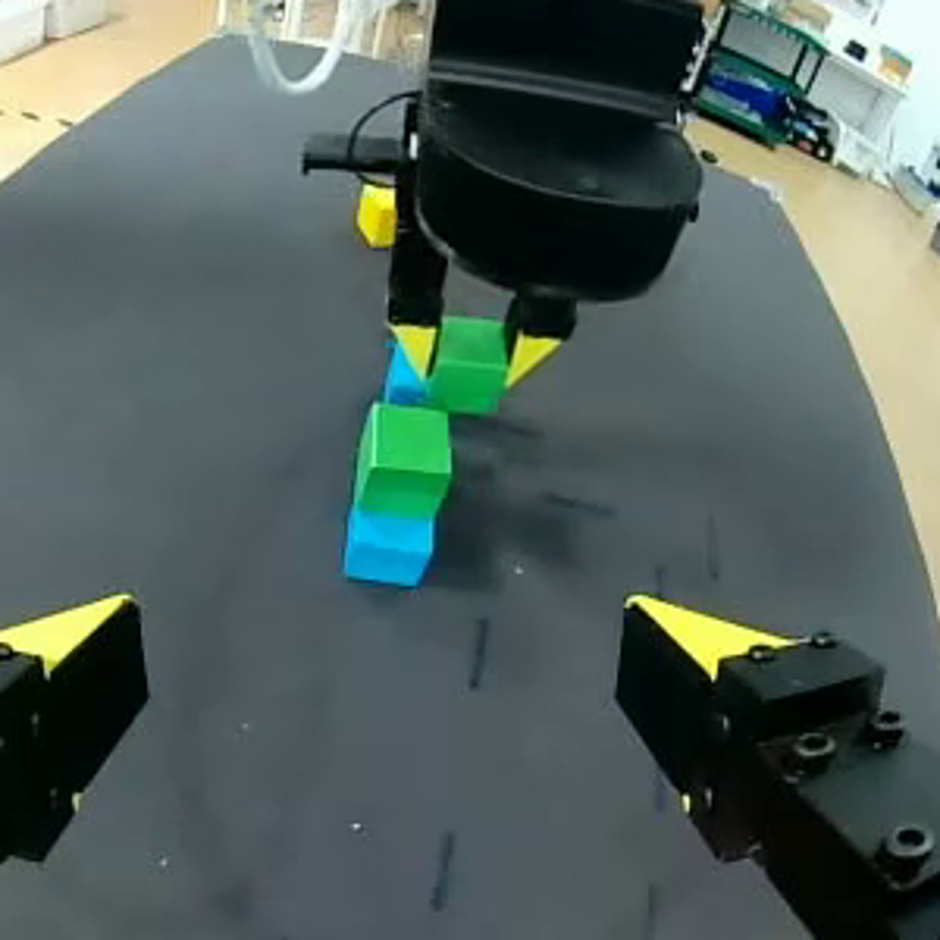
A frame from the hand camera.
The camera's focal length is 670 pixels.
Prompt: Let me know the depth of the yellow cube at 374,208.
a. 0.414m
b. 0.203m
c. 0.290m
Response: a

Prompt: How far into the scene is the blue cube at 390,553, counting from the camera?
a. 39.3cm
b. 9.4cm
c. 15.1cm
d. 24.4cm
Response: d

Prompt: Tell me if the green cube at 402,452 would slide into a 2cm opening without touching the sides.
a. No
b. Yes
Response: a

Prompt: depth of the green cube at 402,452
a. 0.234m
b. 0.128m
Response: a

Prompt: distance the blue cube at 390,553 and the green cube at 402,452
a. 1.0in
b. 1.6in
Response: b

